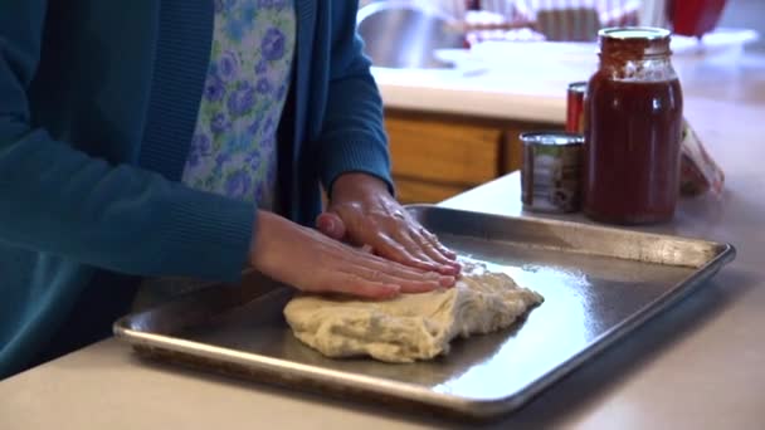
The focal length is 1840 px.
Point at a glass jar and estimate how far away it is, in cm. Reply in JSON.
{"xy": [632, 128], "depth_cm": 171.4}
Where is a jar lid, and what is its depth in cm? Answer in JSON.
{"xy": [634, 33], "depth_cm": 172.4}
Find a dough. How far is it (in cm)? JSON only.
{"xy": [410, 317], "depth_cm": 139.8}
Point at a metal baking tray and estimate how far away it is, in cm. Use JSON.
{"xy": [477, 366], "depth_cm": 135.6}
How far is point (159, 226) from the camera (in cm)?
142.9
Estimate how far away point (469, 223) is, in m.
1.73
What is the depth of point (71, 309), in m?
1.57
